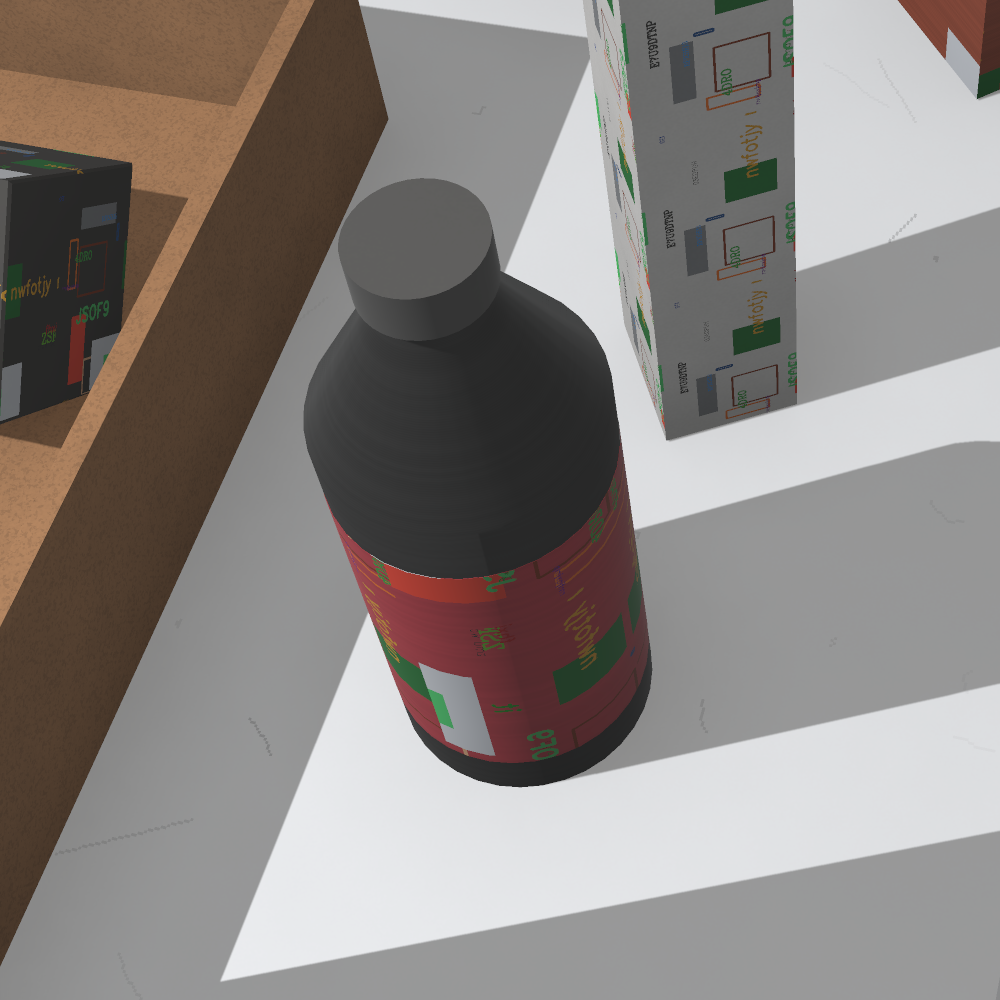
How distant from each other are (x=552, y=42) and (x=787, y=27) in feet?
0.731

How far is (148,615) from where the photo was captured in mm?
553

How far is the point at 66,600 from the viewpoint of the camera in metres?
0.505

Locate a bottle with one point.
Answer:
[480,494]

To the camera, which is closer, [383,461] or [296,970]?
[383,461]

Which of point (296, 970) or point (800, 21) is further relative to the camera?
point (800, 21)

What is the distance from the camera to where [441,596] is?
43.6 centimetres

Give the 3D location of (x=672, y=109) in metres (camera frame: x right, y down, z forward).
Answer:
(0.039, -0.089, 0.459)

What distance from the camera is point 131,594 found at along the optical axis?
0.540 meters

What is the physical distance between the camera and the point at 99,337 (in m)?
0.585

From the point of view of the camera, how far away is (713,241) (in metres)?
0.501

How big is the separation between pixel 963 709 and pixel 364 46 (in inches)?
10.74

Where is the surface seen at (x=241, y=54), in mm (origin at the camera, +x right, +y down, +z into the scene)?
(-82, -141, 635)

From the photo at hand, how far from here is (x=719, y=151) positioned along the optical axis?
1.557 ft

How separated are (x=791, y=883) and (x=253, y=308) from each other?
8.80 inches

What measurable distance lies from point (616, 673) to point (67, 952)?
0.157 meters

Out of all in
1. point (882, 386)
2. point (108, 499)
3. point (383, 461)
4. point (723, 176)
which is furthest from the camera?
point (882, 386)

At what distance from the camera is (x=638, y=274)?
526 millimetres
